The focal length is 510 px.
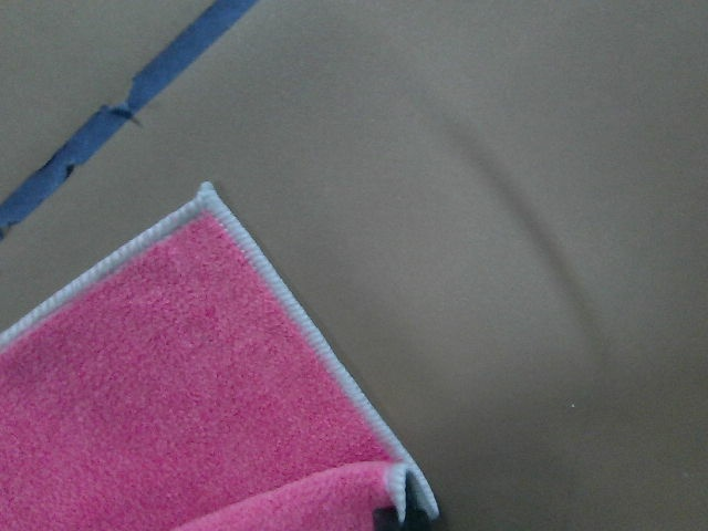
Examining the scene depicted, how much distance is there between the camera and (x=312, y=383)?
0.20 m

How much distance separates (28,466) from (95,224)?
10.5 cm

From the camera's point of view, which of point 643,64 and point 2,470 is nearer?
point 643,64

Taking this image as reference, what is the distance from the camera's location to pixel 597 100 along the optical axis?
185 mm

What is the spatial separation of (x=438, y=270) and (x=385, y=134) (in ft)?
0.18

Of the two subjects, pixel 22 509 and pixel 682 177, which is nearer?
pixel 682 177

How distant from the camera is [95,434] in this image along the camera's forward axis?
20.6 centimetres

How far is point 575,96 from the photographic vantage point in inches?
7.28

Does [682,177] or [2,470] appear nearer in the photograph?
[682,177]

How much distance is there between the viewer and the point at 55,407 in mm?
205

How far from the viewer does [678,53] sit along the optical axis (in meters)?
0.18

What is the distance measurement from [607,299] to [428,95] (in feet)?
0.34

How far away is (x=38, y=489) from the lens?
21.0 centimetres

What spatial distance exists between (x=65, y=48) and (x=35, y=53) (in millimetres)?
12

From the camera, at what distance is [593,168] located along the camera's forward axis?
0.618ft

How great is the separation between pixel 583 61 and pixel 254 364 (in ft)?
0.55

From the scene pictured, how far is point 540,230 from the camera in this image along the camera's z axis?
0.19 metres

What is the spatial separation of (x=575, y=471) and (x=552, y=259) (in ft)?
0.29

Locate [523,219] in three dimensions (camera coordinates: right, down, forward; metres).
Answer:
(0.063, -0.017, 0.192)

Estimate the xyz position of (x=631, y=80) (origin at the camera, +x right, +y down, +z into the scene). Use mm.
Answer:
(99, -66, 184)

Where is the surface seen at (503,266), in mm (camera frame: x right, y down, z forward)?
(56, 1, 195)
